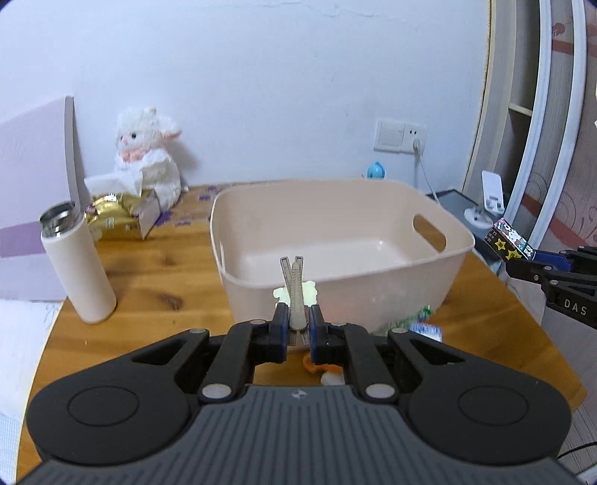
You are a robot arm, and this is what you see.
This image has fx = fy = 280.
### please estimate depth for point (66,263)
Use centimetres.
The depth of point (66,263) is 23.6 centimetres.

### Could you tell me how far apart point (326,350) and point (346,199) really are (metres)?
Going straight from point (326,350) to point (346,199) covers 0.357 metres.

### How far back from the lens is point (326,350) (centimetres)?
Point (326,350) appears at a camera distance of 9.5 centimetres.

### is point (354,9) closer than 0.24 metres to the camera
Nope

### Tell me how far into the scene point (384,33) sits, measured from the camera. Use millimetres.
Relative to the camera, point (384,33) sits at a depth of 539 millimetres.

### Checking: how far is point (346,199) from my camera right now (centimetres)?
Point (346,199) appears at a camera distance of 43.0 centimetres.

